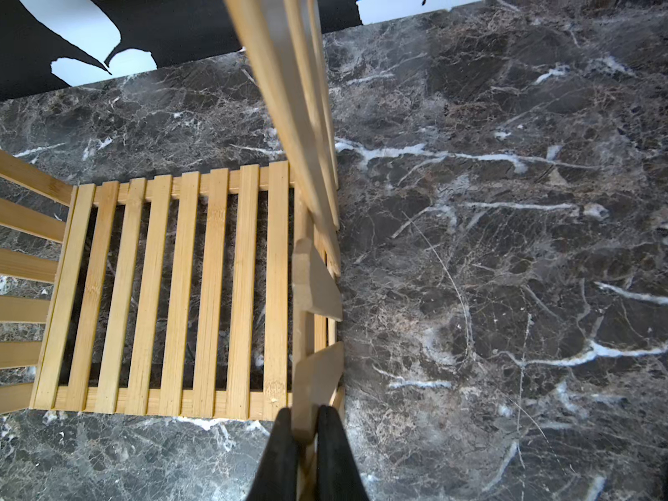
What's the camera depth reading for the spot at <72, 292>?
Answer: 24.9 cm
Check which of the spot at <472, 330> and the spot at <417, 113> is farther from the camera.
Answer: The spot at <417, 113>
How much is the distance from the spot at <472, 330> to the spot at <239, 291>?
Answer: 19.5 cm
